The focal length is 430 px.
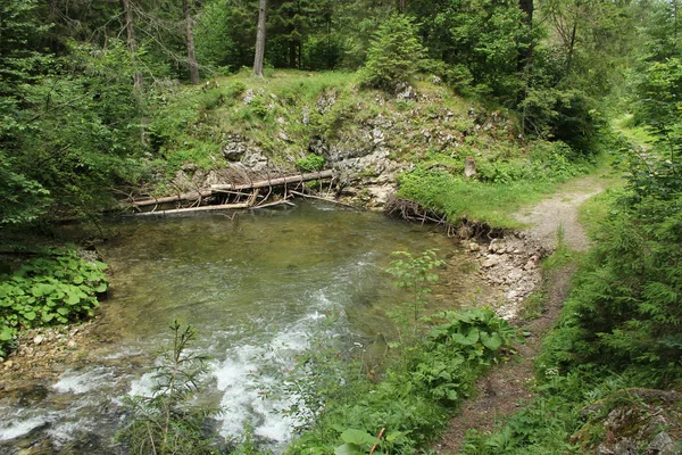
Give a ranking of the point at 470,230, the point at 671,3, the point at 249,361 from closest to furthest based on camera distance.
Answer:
1. the point at 249,361
2. the point at 470,230
3. the point at 671,3

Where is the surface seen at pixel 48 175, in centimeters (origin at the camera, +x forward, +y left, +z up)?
(887, 600, 106)

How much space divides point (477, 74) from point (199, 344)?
18.0 metres

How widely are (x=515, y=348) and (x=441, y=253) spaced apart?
5.65 m

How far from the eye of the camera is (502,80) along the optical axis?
61.5 feet

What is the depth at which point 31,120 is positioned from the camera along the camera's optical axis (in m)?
8.05

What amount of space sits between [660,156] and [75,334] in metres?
9.65

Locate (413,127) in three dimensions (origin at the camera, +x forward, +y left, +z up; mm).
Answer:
(18141, -3026, 4170)

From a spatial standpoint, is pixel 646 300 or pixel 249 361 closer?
pixel 646 300

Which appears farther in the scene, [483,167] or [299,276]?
[483,167]

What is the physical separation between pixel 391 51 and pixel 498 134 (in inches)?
228

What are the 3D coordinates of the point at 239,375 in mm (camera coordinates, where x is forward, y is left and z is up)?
(6516, 1532, -2234)

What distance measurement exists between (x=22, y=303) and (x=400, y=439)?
7.05 meters

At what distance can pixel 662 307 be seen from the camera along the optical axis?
12.6 ft

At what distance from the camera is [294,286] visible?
9.75 metres

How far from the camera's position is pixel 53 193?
9469mm

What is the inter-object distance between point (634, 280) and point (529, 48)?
16232 millimetres

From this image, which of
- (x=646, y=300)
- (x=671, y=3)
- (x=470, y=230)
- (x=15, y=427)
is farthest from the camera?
(x=671, y=3)

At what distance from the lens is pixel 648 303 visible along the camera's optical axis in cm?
397

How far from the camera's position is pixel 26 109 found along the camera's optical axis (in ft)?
27.4

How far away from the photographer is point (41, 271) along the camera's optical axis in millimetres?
8180

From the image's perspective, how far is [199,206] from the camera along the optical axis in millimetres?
16531

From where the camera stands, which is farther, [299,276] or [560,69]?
[560,69]
